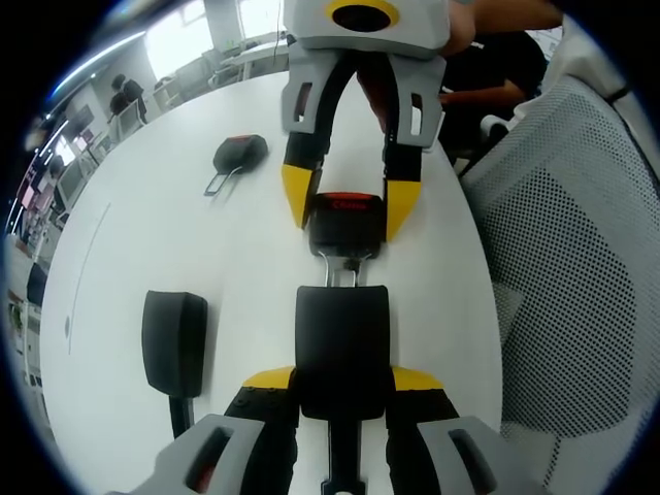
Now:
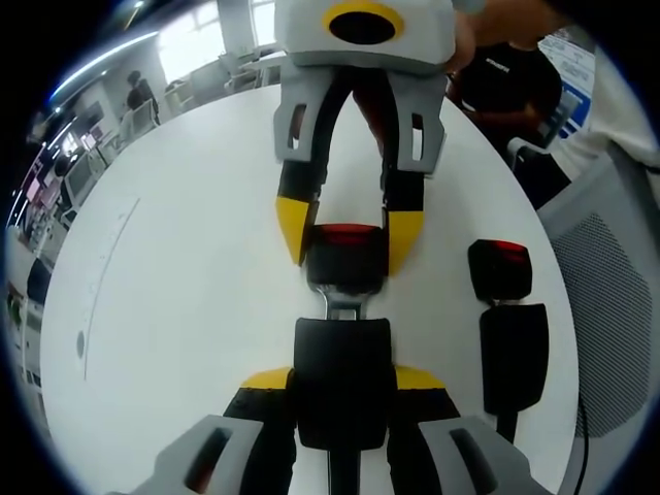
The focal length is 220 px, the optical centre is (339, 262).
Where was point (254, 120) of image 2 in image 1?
[198, 122]
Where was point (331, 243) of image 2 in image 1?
moved
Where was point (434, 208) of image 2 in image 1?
hidden
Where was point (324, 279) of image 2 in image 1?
moved
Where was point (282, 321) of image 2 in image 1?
[161, 285]
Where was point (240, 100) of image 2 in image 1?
[199, 101]
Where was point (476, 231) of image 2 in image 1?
hidden
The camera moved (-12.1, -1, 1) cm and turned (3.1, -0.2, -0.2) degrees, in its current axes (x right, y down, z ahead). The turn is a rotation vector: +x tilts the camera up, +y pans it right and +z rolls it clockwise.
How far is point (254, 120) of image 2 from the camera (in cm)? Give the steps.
In image 1: (198, 122)
Lens distortion: too large to triangulate
Depth by eye ~ 29.0 cm
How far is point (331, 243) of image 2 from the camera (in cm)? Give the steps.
In image 1: it moved, so can't triangulate
Depth by eye ~ 13.8 cm
